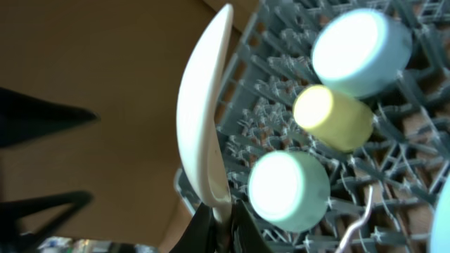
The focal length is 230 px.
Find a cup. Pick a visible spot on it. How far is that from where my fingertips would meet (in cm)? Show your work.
Where the fingertips would meet: at (222, 209), depth ≈ 9.5 cm
Cup: at (288, 180), depth ≈ 30.4 cm
Forward = object depth - fingertip depth = 30.4 - 9.5 = 20.9 cm
Right of the fingertips ≈ 8.8 cm
Down from the fingertips ≈ 3.8 cm
Total distance = sqrt(forward^2 + right^2 + down^2) = sqrt(20.9^2 + 8.8^2 + 3.8^2) = 23.0 cm
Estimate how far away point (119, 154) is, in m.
0.577
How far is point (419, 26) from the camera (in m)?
0.299
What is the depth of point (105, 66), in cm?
49.9
